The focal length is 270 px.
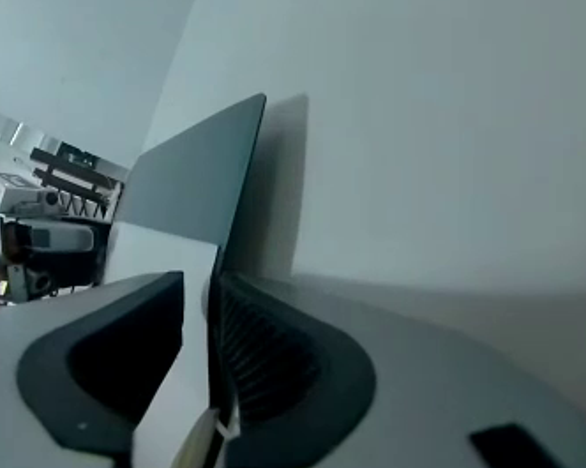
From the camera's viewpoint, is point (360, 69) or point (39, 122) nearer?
point (360, 69)

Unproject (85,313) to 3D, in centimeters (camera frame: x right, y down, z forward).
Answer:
(-5.9, 2.8, 6.7)

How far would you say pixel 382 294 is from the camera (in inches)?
4.13

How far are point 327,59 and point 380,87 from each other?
4.6 cm

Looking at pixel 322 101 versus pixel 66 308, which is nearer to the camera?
pixel 66 308

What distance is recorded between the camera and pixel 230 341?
0.354 feet

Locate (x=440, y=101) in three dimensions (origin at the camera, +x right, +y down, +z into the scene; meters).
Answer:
(0.062, -0.048, 0.098)

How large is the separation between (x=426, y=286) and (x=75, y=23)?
3.823ft

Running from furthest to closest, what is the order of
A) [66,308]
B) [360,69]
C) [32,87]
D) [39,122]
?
[39,122]
[32,87]
[360,69]
[66,308]

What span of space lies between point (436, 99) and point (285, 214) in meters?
0.088

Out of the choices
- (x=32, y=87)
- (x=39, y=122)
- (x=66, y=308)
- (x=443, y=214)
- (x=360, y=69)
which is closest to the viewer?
(x=66, y=308)

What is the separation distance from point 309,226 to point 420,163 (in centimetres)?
5.6

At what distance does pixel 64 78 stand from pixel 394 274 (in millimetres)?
1437

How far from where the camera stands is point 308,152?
0.456 feet

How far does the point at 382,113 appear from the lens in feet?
0.376

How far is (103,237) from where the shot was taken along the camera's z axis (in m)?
0.273

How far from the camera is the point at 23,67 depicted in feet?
2.135

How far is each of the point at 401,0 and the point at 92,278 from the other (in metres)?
0.404

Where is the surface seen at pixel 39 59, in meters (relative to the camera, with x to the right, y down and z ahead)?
(-1.076, -0.703, 0.631)

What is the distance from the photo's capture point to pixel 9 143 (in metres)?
1.826

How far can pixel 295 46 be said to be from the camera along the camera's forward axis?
160 mm

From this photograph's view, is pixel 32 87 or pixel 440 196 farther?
pixel 32 87

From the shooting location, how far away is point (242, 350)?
0.102 meters
